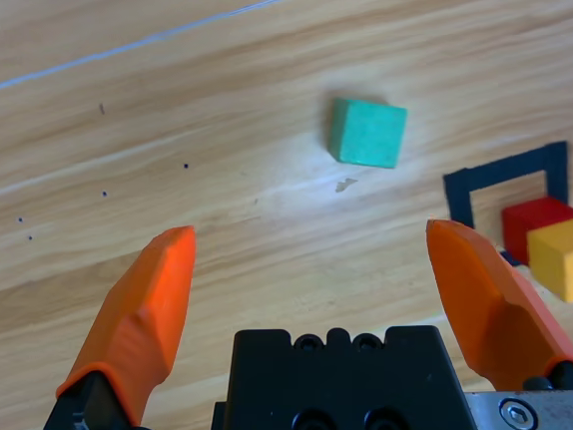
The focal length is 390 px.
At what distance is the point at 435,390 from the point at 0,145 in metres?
0.327

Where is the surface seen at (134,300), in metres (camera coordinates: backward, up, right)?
(-0.096, -0.021, -0.037)

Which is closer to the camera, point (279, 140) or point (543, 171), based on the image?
point (279, 140)

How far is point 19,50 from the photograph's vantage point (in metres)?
0.263

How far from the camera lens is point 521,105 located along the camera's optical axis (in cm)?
29.5

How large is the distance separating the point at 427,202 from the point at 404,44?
0.399 feet

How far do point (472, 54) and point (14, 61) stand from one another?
0.320 meters

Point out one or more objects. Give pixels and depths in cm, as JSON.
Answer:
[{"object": "green cube", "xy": [367, 132], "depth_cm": 25.4}]

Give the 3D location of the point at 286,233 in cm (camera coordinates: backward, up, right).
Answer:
(-31.9, -1.5, 0.0)

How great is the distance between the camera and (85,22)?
260mm

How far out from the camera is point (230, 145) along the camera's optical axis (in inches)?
11.51

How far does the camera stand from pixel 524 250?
30.4cm

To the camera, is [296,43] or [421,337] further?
[296,43]

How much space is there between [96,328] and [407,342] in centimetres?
6.9

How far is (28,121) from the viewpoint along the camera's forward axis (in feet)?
0.911

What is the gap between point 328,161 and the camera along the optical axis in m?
0.301

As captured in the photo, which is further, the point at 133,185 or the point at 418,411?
the point at 133,185

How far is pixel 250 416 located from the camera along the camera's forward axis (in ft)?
0.207
